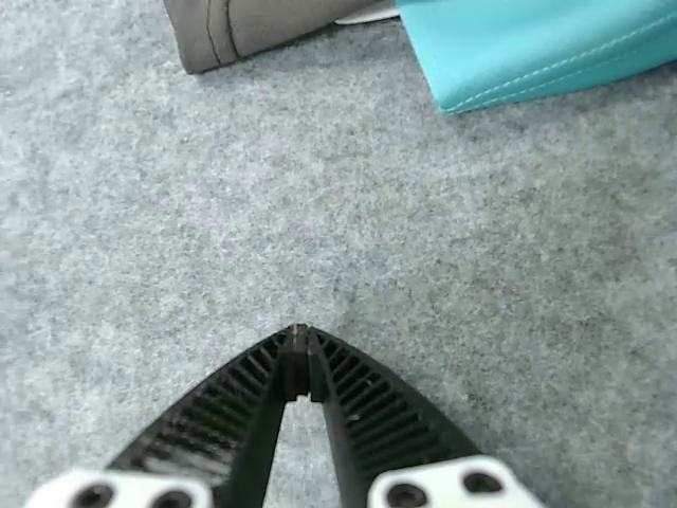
Q1. Under 12 centimetres from the camera, point (x=177, y=316)?
A1. No

Q2. Distance from camera to point (x=340, y=198): does it exceed 35 centimetres?
A2. No

Q3. what depth is point (x=497, y=489) at
(in centimeters)
A3. 7.4 centimetres

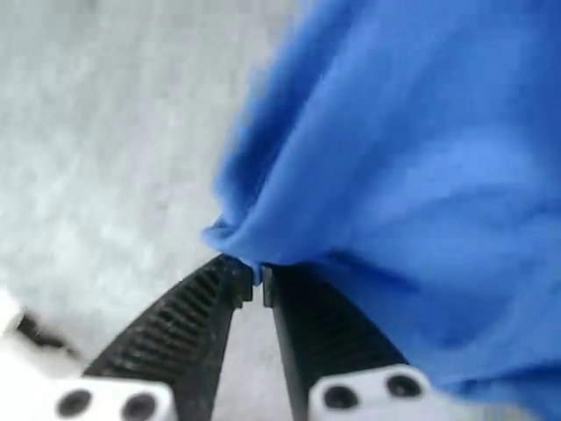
Q4. Under 10 centimetres from the camera, point (x=394, y=404)?
A4. Yes

Q5. Distance from camera to point (x=31, y=330): does it exceed 10 centimetres?
A5. Yes

Q6. what depth is point (x=31, y=324) at
(in centimeters)
A6. 19.1 centimetres

